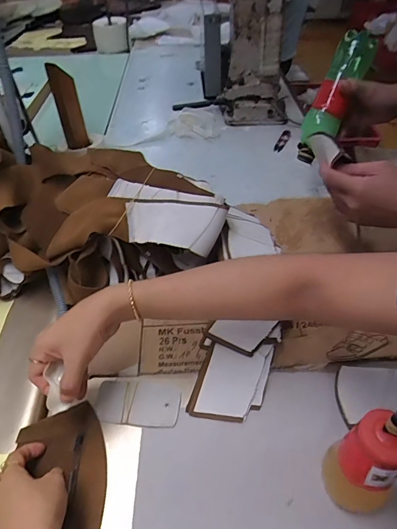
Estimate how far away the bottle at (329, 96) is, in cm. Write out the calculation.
Opposite edges: (352, 28), (310, 164)
Actual size ~ 23.9 cm
Size in the image = sqrt((352 - 310)**2 + (164 - 28)**2) = 142 px
Focal length ~ 380 px
Distance from the camera = focal length * actual size / size in the image = 380 * 23.9 / 142 = 64.0 cm
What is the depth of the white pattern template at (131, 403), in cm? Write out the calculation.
Opposite edges: (95, 398), (180, 407)
Actual size ~ 10.6 cm
Size in the image = sqrt((180 - 95)**2 + (407 - 398)**2) = 85 px
Distance from the camera = focal length * actual size / size in the image = 380 * 10.6 / 85 = 47.4 cm
